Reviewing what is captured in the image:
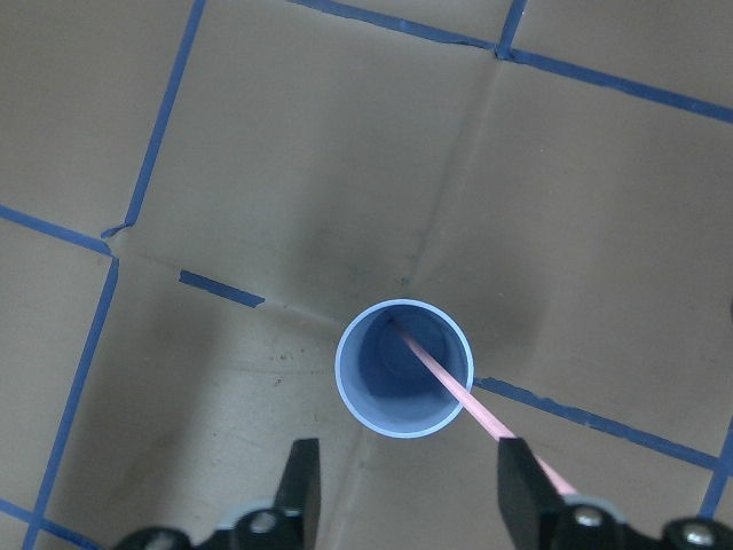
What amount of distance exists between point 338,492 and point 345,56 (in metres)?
0.340

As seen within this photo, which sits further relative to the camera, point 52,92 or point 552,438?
point 52,92

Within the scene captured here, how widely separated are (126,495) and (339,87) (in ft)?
1.232

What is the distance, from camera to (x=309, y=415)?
41.7cm

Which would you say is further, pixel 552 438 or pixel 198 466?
pixel 198 466

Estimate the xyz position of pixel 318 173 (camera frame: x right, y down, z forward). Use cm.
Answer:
(-4.3, -7.8, 41.8)

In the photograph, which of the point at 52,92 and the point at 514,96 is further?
the point at 52,92

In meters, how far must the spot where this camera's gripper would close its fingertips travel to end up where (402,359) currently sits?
0.245

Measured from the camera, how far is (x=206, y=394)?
16.87 inches

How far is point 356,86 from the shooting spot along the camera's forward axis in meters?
0.414

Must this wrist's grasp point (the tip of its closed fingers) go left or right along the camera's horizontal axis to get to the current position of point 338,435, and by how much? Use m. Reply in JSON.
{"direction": "left", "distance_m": 0.038}

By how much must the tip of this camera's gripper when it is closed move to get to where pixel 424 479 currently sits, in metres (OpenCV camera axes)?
(0.028, 0.098, 0.244)

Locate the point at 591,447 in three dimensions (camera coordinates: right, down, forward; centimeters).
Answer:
(16.0, 12.9, 38.7)

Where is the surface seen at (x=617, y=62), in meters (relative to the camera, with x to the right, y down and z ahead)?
(0.179, -0.154, 0.387)

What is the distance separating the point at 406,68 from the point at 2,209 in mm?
365

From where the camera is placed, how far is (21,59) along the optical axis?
0.456m

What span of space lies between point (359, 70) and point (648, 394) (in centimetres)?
32.5

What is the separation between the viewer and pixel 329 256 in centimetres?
41.6

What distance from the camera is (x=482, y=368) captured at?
0.398 metres

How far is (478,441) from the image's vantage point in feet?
1.306

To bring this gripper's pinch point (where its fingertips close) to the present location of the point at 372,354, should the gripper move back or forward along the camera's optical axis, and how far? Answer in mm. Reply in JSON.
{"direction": "forward", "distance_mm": 234}

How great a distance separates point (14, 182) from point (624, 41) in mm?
508

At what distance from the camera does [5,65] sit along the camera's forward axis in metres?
0.458

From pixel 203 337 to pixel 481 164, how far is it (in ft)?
0.851

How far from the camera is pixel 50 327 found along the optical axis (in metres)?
0.449
